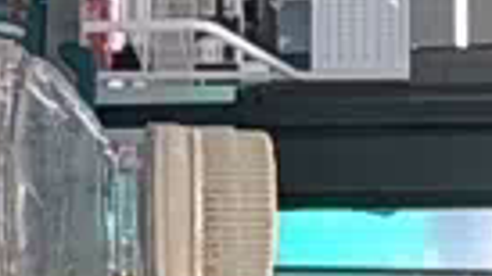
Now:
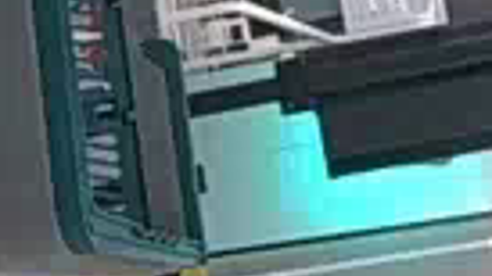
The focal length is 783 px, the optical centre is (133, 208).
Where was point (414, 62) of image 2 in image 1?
[370, 111]
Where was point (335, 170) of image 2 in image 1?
[279, 203]
